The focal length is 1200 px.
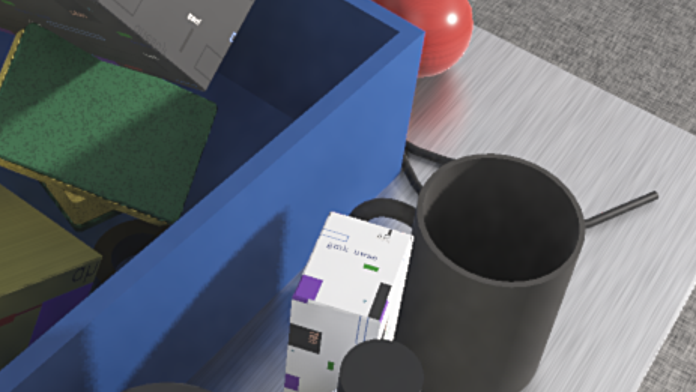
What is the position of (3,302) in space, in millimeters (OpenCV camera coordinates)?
(-157, 48, 572)

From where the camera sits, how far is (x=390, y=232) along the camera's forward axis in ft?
1.62

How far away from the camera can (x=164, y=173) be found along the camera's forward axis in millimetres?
661

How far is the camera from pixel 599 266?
0.72 m

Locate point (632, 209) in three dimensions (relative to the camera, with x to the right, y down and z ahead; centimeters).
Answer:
(17.8, 0.9, 74.4)

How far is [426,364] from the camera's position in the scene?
635mm

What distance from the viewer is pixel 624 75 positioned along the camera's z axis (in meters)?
1.92

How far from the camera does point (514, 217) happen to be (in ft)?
2.12

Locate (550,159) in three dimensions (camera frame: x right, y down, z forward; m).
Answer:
(0.131, -0.023, 0.769)

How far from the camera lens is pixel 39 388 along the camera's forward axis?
51.7cm

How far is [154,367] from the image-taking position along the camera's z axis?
60.0 cm

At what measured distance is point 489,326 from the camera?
0.59 m
